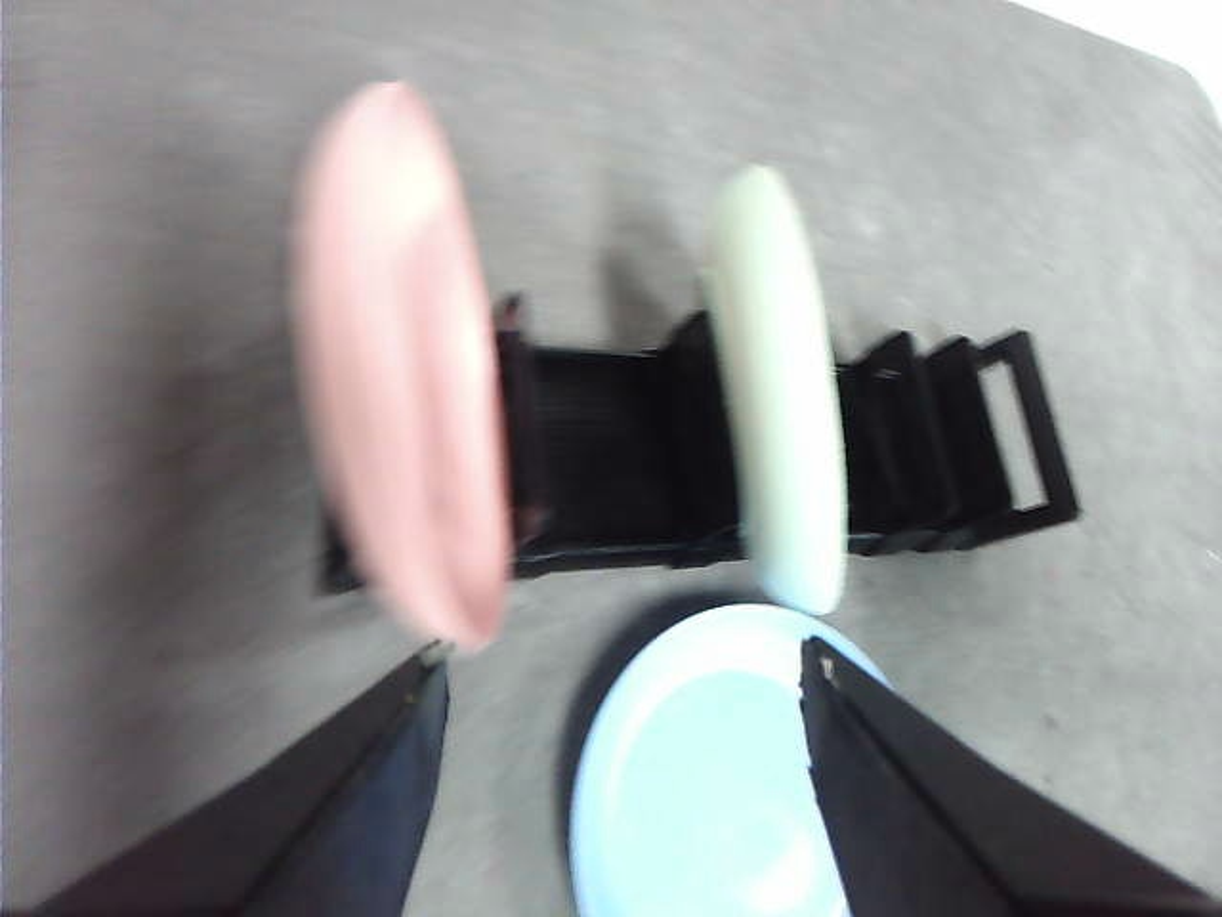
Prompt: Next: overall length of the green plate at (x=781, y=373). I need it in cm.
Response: 18.2 cm end to end.

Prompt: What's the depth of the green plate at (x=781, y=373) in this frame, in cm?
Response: The green plate at (x=781, y=373) sits about 31.0 cm away.

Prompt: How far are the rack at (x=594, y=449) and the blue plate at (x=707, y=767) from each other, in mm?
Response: It's about 165 mm.

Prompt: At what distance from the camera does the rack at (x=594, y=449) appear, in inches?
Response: 17.5 in or so.

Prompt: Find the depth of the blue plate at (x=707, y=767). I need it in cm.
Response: About 41.8 cm from the camera.

